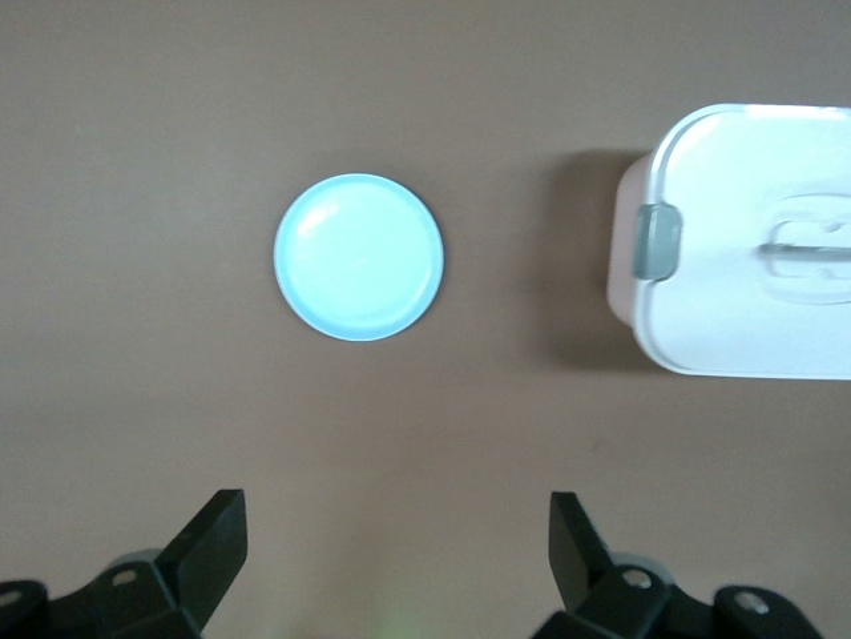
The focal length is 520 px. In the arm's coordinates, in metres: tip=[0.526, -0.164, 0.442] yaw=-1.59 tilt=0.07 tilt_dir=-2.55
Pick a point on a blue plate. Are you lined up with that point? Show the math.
Blue plate: at (359, 256)
Where the gripper would land: (406, 325)
Offset right in the image ≈ -0.051 m
Offset up in the image ≈ 0.080 m
Image right, in the arm's axes = (cos(yaw), sin(yaw)) = (cos(-1.59), sin(-1.59)) = (-0.019, -1.000)
Image up, in the arm's axes = (-sin(yaw), cos(yaw)) = (1.000, -0.019)
Move = offset right × image right + offset up × image up = -0.051 × (-0.019, -1.000) + 0.080 × (1.000, -0.019) = (0.081, 0.049) m
Goal = tip + move = (0.526, -0.164) + (0.081, 0.049) = (0.607, -0.115) m
Length of the move = √(0.081² + 0.049²) = 0.095 m
Lined up (within 0.02 m)? 0.095 ≥ 0.02, so no
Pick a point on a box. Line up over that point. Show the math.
Box: at (730, 240)
Where the gripper would land: (406, 325)
Offset right in the image ≈ 0.288 m
Offset up in the image ≈ 0.090 m
Image right, in the arm's axes = (cos(yaw), sin(yaw)) = (cos(-1.59), sin(-1.59)) = (-0.019, -1.000)
Image up, in the arm's axes = (-sin(yaw), cos(yaw)) = (1.000, -0.019)
Move = offset right × image right + offset up × image up = 0.288 × (-0.019, -1.000) + 0.090 × (1.000, -0.019) = (0.085, -0.290) m
Goal = tip + move = (0.526, -0.164) + (0.085, -0.290) = (0.611, -0.454) m
Length of the move = √(0.085² + (-0.290)²) = 0.302 m
Lined up before moving (within 0.02 m)? 0.302 ≥ 0.02, so no
